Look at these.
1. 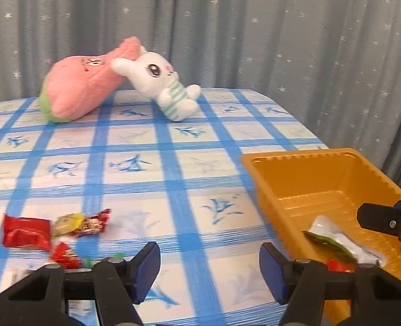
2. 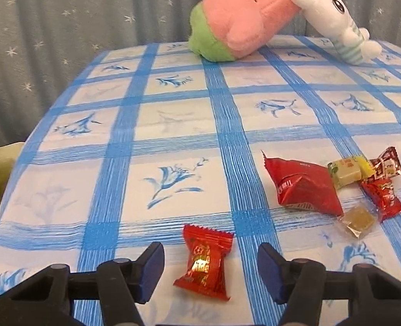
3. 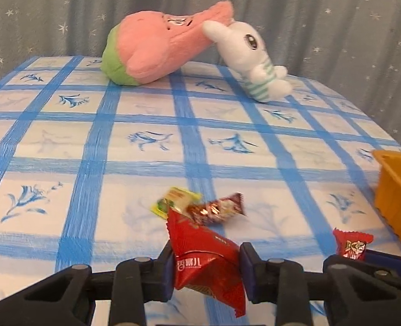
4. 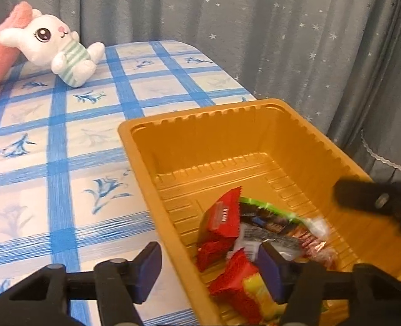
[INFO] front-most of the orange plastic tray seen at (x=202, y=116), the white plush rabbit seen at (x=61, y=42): The orange plastic tray.
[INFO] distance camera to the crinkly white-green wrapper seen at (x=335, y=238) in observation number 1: 30.4 centimetres.
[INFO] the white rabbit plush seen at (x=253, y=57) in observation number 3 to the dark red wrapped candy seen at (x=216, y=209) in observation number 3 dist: 29.7 centimetres.
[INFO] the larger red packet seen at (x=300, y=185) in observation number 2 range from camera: 18.5 centimetres.
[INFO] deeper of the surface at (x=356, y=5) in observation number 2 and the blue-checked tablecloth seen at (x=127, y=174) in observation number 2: The surface at (x=356, y=5) in observation number 2.
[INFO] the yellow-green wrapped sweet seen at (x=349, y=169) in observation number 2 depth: 21.5 centimetres.
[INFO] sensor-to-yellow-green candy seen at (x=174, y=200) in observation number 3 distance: 25.6 centimetres.
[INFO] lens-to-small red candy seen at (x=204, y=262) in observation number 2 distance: 15.8 centimetres.
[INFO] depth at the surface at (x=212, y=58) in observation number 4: 83.5 centimetres.
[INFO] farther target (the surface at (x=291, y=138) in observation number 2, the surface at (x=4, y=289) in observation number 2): The surface at (x=291, y=138) in observation number 2.
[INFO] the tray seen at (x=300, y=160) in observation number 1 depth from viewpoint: 38.7 centimetres.
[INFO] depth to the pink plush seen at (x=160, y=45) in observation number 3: 41.6 centimetres.
